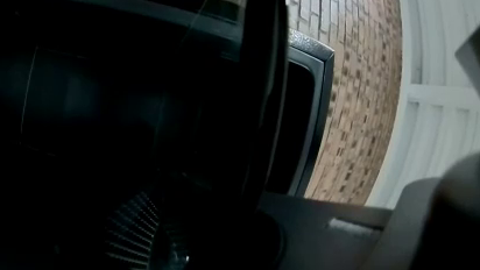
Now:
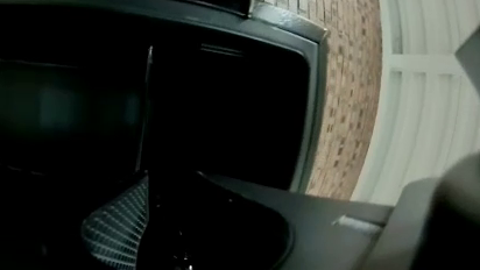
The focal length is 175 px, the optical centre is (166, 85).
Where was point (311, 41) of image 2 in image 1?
[318, 59]
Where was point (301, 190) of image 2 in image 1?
[297, 193]
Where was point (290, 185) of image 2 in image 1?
[288, 186]
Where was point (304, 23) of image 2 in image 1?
[312, 43]
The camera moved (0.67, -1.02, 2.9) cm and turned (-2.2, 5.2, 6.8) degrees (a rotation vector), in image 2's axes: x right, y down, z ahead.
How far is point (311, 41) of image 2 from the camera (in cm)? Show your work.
In image 1: (318, 59)
Lens distortion: too large to triangulate
Estimated depth ≈ 13.1 cm
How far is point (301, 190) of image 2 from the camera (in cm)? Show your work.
In image 1: (297, 193)
Lens distortion: too large to triangulate
Estimated depth ≈ 13.3 cm
